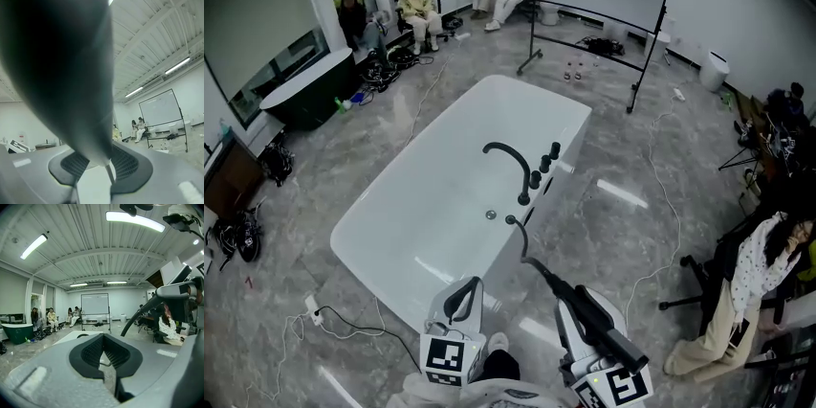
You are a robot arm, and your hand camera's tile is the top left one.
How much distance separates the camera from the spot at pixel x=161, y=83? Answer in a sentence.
Along the camera's viewing axis, the spot at pixel x=161, y=83 is 288.6 centimeters out.
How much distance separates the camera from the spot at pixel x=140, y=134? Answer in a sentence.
Along the camera's viewing axis, the spot at pixel x=140, y=134 is 311.1 centimeters out.
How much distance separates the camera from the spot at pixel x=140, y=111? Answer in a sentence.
Along the camera's viewing axis, the spot at pixel x=140, y=111 is 429.9 centimeters out.
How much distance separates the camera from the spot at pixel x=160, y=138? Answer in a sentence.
Along the camera's viewing axis, the spot at pixel x=160, y=138 is 164.8 centimeters out.
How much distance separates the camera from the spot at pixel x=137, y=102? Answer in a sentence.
Along the camera's viewing axis, the spot at pixel x=137, y=102 is 450.9 centimeters out.
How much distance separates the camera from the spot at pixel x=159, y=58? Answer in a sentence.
Along the camera's viewing axis, the spot at pixel x=159, y=58 is 183.4 centimeters out.
